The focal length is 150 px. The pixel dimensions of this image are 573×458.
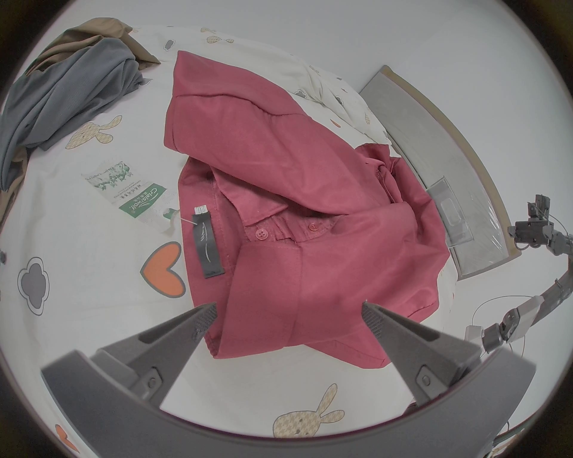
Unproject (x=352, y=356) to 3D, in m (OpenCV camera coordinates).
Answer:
(0.067, 0.130, 0.123)

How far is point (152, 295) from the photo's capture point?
0.085 m

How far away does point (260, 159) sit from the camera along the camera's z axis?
115 millimetres

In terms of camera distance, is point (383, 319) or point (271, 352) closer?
point (383, 319)

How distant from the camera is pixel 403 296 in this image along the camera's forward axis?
0.391 feet

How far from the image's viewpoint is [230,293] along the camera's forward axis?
100mm

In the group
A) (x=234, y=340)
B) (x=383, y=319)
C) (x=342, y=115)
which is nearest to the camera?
(x=383, y=319)

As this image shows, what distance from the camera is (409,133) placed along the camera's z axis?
2.374 feet

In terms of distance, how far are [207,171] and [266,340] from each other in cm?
14.8

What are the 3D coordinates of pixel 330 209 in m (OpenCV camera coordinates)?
(0.043, -0.020, 0.148)

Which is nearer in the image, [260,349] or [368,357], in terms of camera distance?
[260,349]

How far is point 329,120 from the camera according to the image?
0.388m

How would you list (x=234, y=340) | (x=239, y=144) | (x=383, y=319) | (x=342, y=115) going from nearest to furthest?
(x=383, y=319), (x=234, y=340), (x=239, y=144), (x=342, y=115)

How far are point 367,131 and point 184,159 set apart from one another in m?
0.643

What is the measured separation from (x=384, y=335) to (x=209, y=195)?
16.1 centimetres

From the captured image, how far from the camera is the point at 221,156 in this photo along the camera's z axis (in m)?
0.106

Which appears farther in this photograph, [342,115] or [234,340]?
[342,115]

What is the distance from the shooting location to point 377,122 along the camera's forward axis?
0.544 meters

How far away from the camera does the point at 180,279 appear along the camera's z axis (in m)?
0.100

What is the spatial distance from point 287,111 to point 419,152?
1.032m

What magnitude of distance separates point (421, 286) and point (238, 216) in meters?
0.191

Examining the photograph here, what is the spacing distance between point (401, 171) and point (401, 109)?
2.958ft

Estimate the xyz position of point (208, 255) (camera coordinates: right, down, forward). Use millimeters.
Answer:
(-59, 19, 109)
